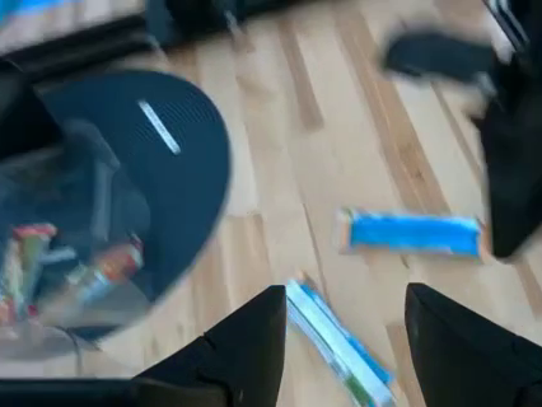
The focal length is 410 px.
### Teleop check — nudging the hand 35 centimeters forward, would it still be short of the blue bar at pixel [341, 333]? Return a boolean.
false

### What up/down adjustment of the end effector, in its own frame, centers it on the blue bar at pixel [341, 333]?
13.8 centimeters down

